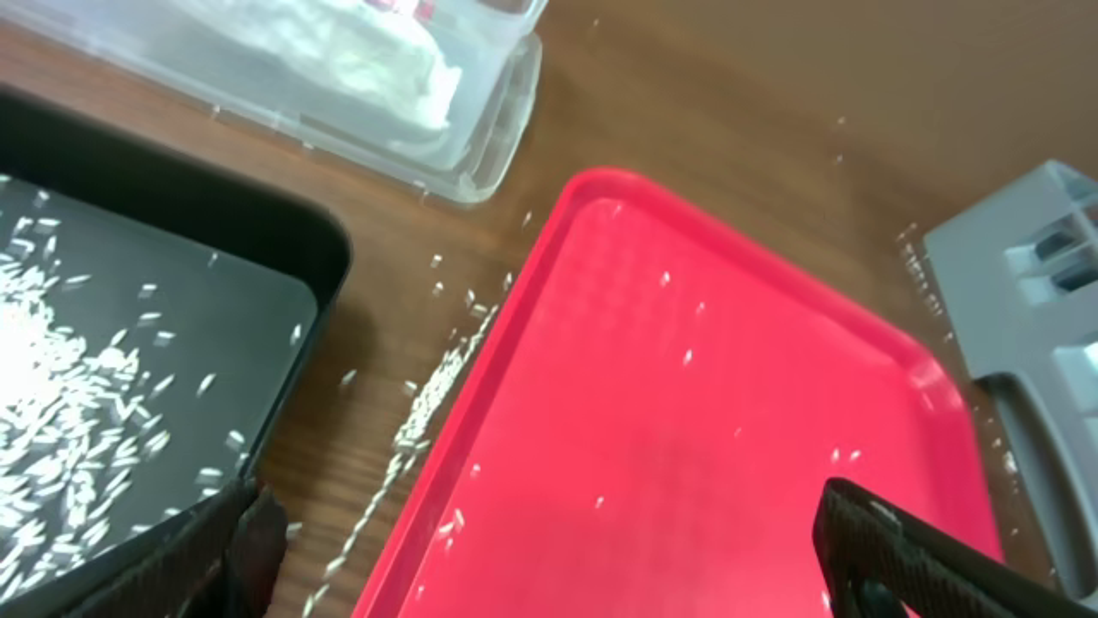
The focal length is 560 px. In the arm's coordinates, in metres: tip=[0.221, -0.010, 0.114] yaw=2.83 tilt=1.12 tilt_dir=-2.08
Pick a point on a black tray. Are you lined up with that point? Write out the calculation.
Black tray: pixel (177, 225)
Spot straight below the gripper: (405, 604)
Error right in the picture ≈ -0.115 m
Error up in the picture ≈ 0.128 m
Picture right, in the arm's axes = (cos(yaw), sin(yaw)) = (cos(2.83), sin(2.83)) = (-0.952, 0.307)
Picture up, in the arm's axes = (-sin(yaw), cos(yaw)) = (-0.307, -0.952)
Move = error right × picture right + error up × picture up = -0.115 × (-0.952, 0.307) + 0.128 × (-0.307, -0.952) = (0.070, -0.157) m
New position = tip + move = (0.221, -0.010) + (0.070, -0.157) = (0.291, -0.167) m
Distance to move = √(0.070² + (-0.157)²) = 0.172 m
Lined up (within 0.02 m)? 0.172 ≥ 0.02, so no
